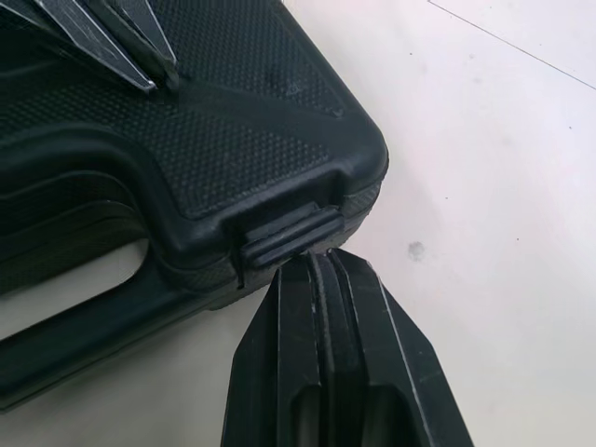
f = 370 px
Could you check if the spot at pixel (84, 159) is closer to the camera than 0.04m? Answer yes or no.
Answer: no
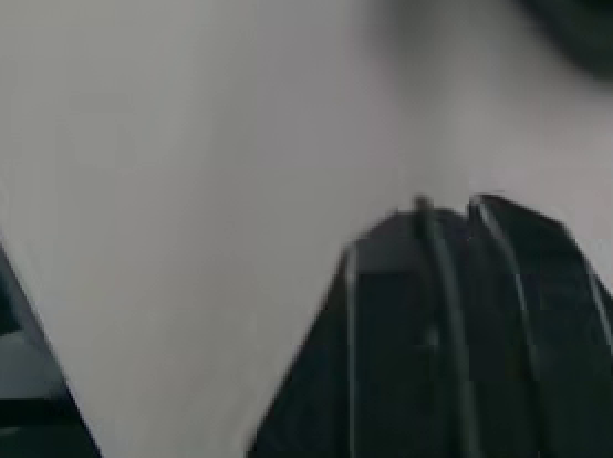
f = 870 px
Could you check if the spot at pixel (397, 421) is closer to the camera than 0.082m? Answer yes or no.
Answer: yes
